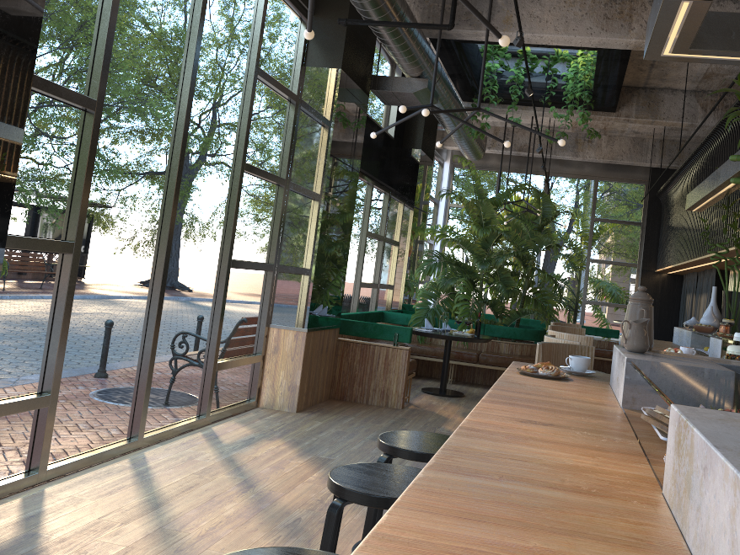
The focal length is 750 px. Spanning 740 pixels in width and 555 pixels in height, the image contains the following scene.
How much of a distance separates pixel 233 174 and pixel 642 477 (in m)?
5.27

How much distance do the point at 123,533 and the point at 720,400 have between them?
316 cm

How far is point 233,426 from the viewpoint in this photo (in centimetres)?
630

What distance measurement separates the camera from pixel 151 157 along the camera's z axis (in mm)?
5063

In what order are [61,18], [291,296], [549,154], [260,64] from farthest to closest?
1. [549,154]
2. [291,296]
3. [260,64]
4. [61,18]

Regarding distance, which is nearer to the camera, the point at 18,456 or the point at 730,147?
the point at 18,456

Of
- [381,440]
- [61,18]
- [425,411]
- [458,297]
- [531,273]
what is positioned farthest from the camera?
[531,273]

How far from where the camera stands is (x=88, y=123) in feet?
14.3

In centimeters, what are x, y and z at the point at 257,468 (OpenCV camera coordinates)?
(-73, 125, 511)

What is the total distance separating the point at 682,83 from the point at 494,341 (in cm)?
472

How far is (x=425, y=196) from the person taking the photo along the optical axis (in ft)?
38.3

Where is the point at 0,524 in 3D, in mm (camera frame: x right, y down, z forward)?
(-1708, 1142, 3751)

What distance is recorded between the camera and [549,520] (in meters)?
1.05

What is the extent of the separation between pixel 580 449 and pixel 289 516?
2.96 m

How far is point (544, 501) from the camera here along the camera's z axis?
3.74 feet

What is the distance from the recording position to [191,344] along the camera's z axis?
19.5 ft

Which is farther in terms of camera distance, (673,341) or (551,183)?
(551,183)

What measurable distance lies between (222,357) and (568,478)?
546 centimetres

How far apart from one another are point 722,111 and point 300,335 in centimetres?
679

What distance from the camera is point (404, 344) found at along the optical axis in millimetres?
10294

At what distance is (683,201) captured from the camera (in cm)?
1119

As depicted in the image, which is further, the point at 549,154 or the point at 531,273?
the point at 549,154

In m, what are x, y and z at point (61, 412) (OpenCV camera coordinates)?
(-1.77, 0.77, 4.57)
